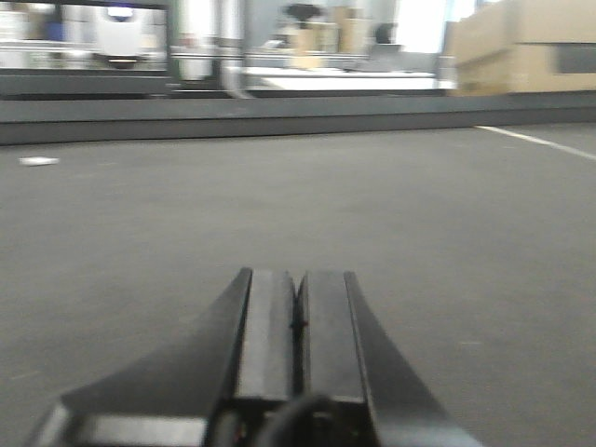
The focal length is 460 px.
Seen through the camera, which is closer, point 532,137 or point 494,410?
point 494,410

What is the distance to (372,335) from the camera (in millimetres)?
93

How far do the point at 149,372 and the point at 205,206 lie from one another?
1.699 ft

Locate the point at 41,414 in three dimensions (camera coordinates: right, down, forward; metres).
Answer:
(-0.146, 0.127, 0.272)

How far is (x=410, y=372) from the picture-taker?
0.291ft

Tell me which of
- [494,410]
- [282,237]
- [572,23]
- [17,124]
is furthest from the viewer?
[572,23]

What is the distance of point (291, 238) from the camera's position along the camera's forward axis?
501mm

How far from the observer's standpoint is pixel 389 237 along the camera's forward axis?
510 millimetres

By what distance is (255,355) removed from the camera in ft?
0.280

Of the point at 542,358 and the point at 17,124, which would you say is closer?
the point at 542,358

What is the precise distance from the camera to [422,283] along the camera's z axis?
1.373 ft

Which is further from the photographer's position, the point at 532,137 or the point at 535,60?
the point at 535,60

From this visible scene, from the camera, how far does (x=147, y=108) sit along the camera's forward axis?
95.7 centimetres

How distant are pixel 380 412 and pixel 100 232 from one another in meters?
0.487

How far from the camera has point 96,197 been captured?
23.63 inches

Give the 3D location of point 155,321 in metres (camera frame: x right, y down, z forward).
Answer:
(-0.102, 0.093, 0.352)

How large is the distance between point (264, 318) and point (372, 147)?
2.681ft

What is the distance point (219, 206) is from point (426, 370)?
13.69 inches

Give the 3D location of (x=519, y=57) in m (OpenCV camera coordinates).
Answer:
(0.653, -0.406, 1.302)

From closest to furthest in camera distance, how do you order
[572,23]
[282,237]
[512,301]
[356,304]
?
[356,304], [512,301], [282,237], [572,23]

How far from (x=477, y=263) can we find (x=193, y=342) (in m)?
0.429

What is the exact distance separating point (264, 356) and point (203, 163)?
695 mm

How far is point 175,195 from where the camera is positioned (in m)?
0.619
